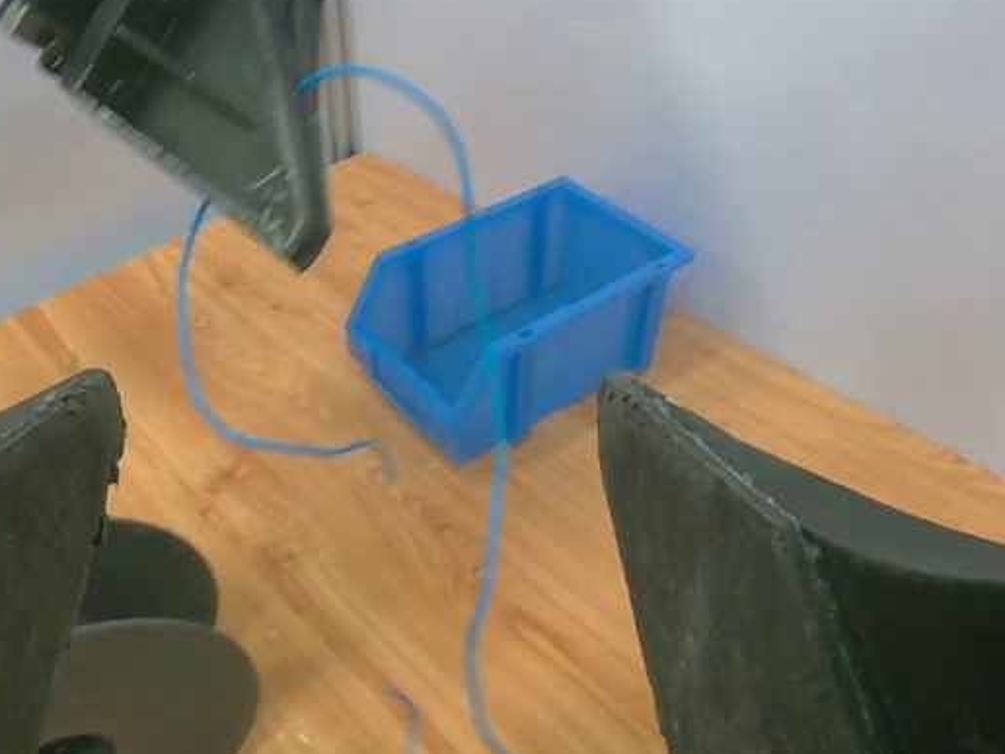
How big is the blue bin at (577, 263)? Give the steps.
True size ≈ 25.7 cm
Edge pixels: (382, 387), (652, 228)
Size in pixels = √((652 - 382)² + (387 - 228)²) = 313 px
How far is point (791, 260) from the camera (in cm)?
66.8
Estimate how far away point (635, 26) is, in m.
0.69
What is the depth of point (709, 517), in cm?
9.6
